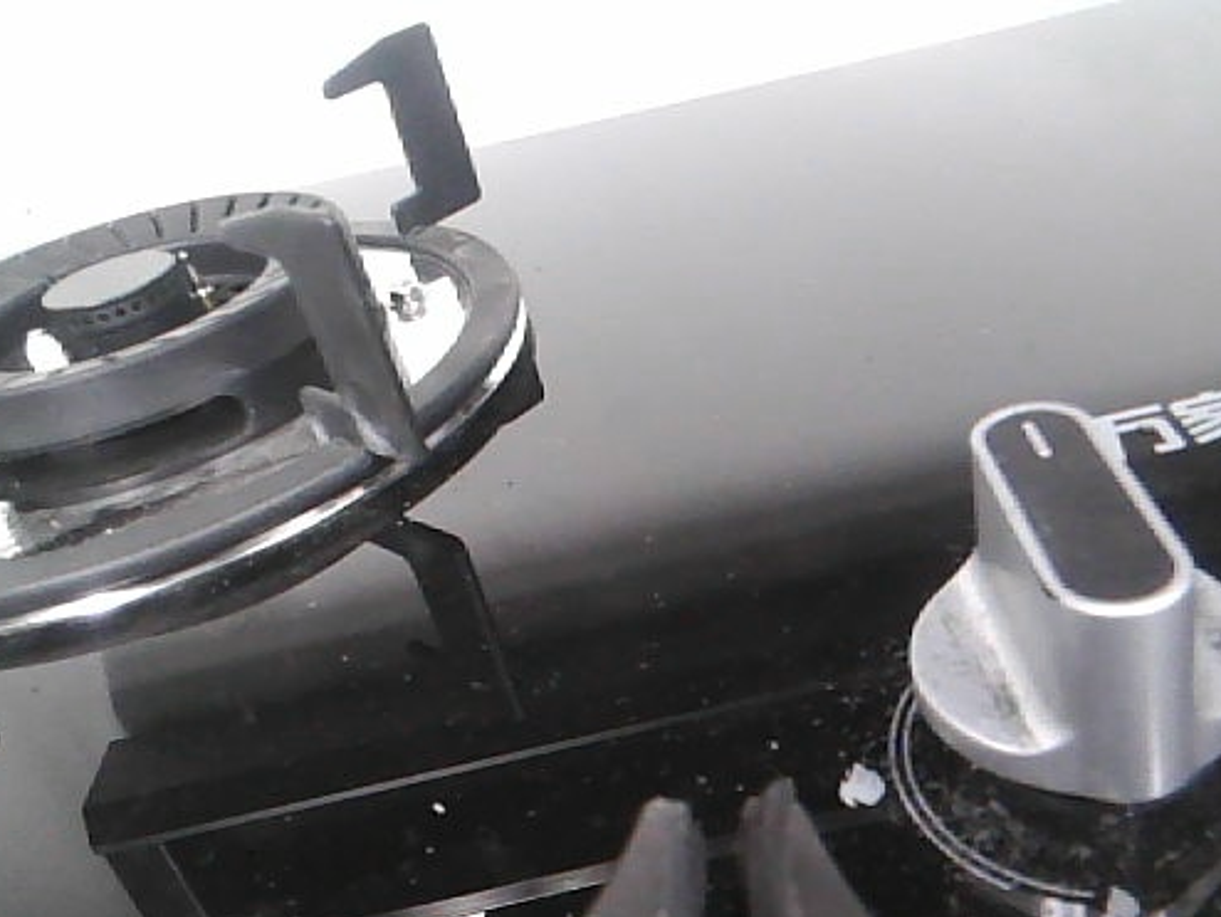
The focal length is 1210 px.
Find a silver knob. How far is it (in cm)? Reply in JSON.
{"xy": [1088, 621], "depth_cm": 13.1}
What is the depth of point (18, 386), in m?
0.27
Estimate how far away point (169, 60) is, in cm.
51.3
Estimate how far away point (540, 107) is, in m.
0.54
